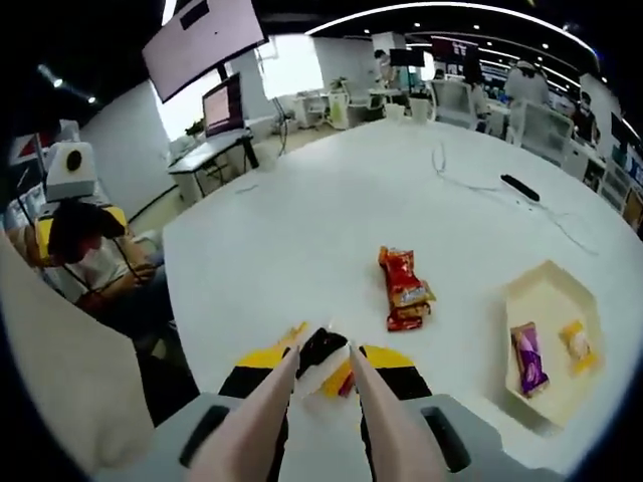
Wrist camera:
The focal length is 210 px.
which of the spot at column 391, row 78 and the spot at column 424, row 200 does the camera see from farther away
the spot at column 391, row 78
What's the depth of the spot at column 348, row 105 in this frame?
302 centimeters
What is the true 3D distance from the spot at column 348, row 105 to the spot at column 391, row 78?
116 centimeters
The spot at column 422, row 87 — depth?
255 centimeters
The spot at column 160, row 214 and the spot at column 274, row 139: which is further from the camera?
the spot at column 274, row 139
